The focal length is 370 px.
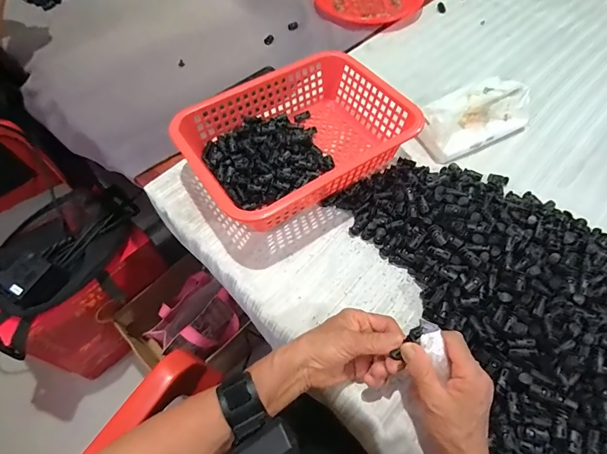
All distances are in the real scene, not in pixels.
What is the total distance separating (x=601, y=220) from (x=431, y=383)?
13.80 inches

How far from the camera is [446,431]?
0.328 metres

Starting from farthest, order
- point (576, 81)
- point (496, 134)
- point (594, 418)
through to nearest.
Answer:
point (576, 81) → point (496, 134) → point (594, 418)

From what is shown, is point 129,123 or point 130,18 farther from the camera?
point 130,18

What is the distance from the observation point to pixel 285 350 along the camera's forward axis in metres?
0.373

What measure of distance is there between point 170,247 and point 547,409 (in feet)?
3.119

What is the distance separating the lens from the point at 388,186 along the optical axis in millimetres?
506

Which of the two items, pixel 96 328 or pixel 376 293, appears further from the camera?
pixel 96 328

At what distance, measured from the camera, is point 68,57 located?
63.3 cm

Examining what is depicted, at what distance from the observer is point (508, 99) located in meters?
0.560

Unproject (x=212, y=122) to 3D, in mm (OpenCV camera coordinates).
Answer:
(-130, -149, 534)

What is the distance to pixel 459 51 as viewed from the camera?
708mm

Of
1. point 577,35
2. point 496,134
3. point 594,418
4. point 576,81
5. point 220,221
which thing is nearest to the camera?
point 594,418

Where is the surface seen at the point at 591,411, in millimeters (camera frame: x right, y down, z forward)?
(276, 177, 359)

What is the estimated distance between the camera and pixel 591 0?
2.588 ft

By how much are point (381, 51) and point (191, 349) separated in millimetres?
737

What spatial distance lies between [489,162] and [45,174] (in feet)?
2.778

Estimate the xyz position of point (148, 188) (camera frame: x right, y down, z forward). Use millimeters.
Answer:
(-224, -55, 539)

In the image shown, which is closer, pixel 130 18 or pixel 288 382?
pixel 288 382

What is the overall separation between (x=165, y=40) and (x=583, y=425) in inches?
32.38

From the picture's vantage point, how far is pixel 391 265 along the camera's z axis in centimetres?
47.0

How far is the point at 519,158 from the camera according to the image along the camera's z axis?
0.557m

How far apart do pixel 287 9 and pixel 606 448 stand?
85.0cm
